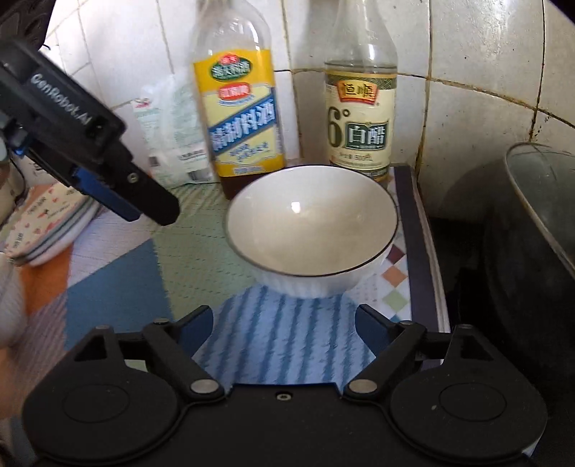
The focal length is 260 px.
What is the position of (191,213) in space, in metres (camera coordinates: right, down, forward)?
(-0.102, -0.037, 0.280)

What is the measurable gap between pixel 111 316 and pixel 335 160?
24.5cm

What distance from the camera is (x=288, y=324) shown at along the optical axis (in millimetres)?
175

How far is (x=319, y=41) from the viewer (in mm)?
207

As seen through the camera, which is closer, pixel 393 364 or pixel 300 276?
pixel 393 364

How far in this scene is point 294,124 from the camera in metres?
0.282

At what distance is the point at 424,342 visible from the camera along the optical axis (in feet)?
0.253

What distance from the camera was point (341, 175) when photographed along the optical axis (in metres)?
0.201

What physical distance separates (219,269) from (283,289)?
0.280 feet

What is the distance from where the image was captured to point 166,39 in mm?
224

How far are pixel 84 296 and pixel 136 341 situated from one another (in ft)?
0.651

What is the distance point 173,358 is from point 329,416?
0.045 meters

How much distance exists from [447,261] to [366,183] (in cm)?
14.0

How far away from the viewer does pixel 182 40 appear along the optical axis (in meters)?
0.225

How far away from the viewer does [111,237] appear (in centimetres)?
27.0

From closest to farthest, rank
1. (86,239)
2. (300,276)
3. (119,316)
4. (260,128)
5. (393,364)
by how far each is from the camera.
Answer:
(393,364)
(300,276)
(119,316)
(260,128)
(86,239)

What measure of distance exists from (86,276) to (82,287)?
0.016 meters

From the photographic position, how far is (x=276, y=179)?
0.208 meters

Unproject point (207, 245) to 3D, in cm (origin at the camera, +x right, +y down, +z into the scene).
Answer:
(-7.1, 0.0, 24.0)

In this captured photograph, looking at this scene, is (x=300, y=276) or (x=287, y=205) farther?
(x=287, y=205)

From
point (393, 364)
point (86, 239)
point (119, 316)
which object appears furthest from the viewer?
point (86, 239)

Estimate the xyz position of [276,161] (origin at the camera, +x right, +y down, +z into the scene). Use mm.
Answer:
(-7, -85, 256)

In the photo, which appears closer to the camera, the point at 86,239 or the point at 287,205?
the point at 287,205
